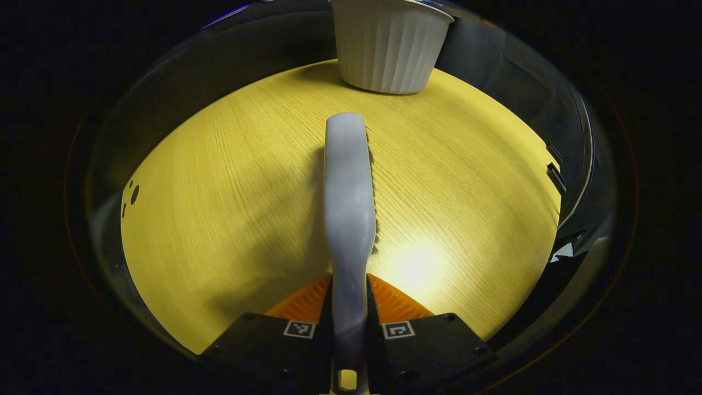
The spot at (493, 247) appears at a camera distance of 12.0 centimetres.
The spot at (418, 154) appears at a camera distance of 15.4 centimetres.
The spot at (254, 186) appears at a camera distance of 13.4 centimetres.
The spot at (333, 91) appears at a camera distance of 19.1 centimetres.
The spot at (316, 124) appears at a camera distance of 16.3 centimetres.
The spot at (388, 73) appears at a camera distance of 15.6 centimetres.
